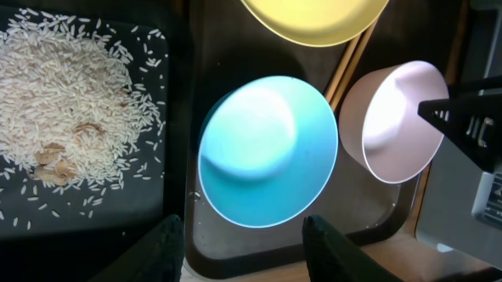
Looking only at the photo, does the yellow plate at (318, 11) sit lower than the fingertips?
no

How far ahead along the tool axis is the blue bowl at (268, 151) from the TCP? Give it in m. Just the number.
0.153

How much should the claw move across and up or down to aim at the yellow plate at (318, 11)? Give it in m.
right: 0.069 / up: 0.061

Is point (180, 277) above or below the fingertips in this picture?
below

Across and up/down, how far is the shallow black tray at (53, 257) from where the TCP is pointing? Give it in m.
left: 0.138 / down: 0.100

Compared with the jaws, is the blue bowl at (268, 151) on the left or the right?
right

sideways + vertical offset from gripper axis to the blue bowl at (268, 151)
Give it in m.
right: 0.026 / down: 0.058

